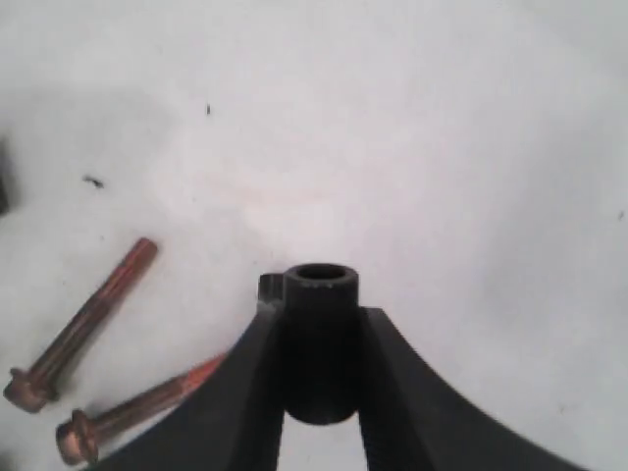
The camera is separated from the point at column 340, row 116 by 0.204 metres.
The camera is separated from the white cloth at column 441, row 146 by 0.209 metres.
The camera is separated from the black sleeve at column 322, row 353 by 0.104 metres.
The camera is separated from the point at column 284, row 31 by 0.205 metres.
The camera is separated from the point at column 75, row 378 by 0.172 metres.
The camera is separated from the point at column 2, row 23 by 0.188 metres.
